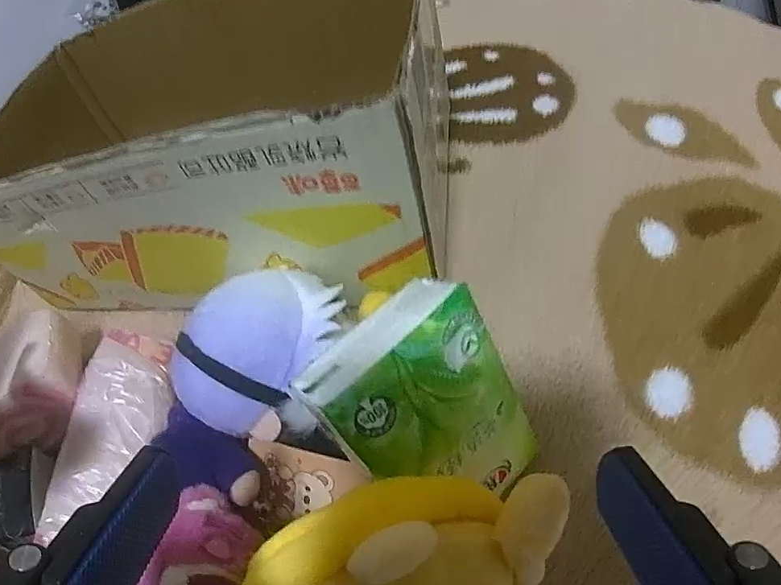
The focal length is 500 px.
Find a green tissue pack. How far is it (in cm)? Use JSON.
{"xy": [414, 393], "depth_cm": 13.1}
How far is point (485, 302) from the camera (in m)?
0.213
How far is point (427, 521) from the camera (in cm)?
10.9
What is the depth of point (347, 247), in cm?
18.5
